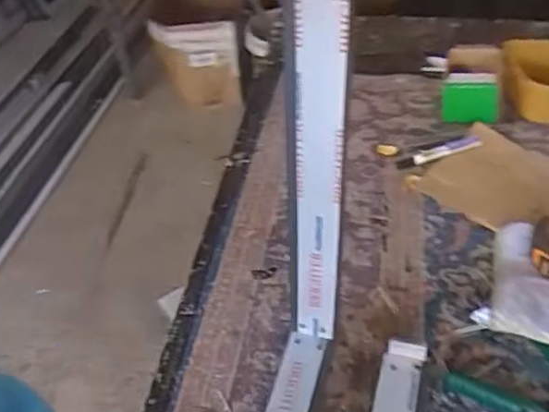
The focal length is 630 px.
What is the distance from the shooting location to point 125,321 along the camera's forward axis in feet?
5.707

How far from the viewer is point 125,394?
5.236ft

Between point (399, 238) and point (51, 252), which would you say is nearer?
point (399, 238)

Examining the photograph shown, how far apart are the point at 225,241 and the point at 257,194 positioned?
114mm

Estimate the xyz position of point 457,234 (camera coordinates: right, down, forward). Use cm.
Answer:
(24.7, 3.8, 83.7)

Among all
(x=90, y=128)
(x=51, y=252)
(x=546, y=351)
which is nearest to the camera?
(x=546, y=351)

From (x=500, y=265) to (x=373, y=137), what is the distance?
1.018 feet

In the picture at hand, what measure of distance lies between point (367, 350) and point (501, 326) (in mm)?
151

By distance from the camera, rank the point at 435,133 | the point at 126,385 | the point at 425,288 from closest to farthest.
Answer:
1. the point at 425,288
2. the point at 435,133
3. the point at 126,385

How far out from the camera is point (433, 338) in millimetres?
703

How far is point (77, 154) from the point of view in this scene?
2.237m

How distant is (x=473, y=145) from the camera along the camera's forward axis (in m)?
0.955

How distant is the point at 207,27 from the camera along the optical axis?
7.476ft

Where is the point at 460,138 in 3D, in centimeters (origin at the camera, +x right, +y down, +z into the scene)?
(29.0, -10.6, 96.3)

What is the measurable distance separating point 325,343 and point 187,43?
6.116 feet

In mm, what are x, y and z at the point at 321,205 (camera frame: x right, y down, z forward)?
(43, 0, 571)

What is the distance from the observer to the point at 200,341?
72.9 centimetres

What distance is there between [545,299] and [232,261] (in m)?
0.386

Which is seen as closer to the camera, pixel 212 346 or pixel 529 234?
pixel 212 346

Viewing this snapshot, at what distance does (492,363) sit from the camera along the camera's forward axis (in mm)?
683

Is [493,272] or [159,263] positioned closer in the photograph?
[493,272]

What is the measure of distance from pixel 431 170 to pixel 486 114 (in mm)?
154

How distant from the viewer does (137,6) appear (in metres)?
2.510
